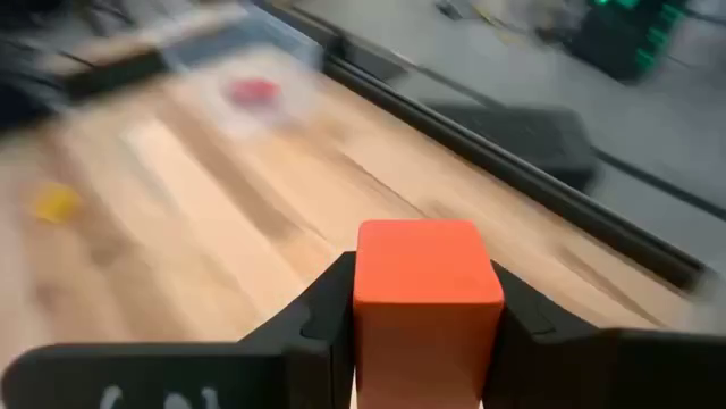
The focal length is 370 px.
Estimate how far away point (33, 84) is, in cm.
45.6
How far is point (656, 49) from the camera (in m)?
2.031
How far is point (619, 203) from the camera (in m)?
1.558
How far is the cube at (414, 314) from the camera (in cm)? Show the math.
Real size: about 2.9 cm
Opposite edges: (354, 314), (500, 314)
Apparent size = 500 - 354 = 146 px
Depth = focal length * real size / apparent size = 370 * 2.9 / 146 = 7.3 cm
